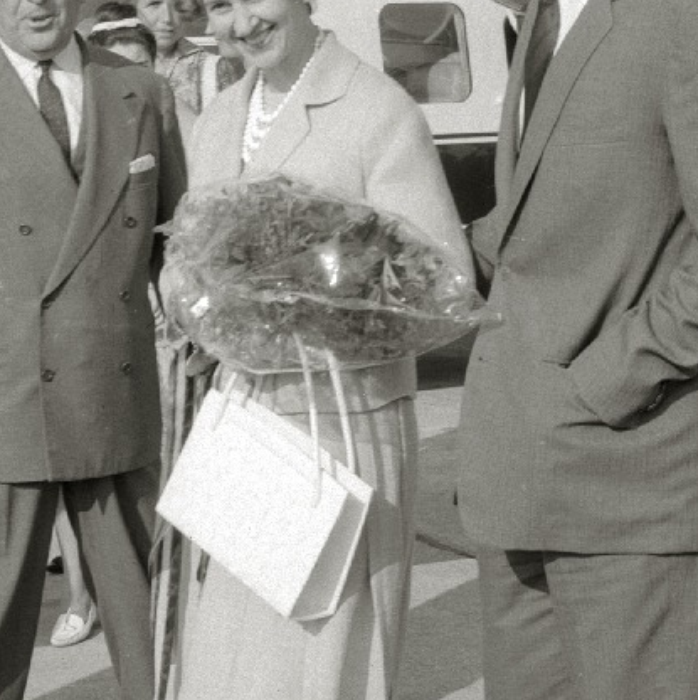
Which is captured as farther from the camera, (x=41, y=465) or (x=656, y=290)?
(x=41, y=465)

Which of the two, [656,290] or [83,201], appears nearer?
[656,290]

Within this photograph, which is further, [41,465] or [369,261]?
[41,465]

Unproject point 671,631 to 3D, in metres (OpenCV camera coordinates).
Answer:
(0.49, 0.43, 3.04)

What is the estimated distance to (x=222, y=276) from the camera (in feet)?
10.1

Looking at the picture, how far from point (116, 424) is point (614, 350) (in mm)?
1271

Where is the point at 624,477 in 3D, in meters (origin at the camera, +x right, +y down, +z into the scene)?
(0.42, 0.19, 3.00)

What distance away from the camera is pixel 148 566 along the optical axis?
401 cm

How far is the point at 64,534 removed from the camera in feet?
19.7

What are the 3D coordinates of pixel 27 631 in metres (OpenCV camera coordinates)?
(-0.65, 0.57, 3.91)

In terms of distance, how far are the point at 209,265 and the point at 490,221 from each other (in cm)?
48

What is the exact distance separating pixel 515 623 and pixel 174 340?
30.4 inches

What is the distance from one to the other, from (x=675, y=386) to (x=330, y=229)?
0.59 metres

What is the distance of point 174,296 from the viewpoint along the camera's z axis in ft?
10.4

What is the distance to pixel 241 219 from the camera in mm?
3097

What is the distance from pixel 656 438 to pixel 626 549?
18cm

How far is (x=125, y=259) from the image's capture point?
154 inches

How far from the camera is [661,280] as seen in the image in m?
2.99

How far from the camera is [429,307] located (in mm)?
3161

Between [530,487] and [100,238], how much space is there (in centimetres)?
121

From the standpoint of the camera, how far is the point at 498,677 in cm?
325
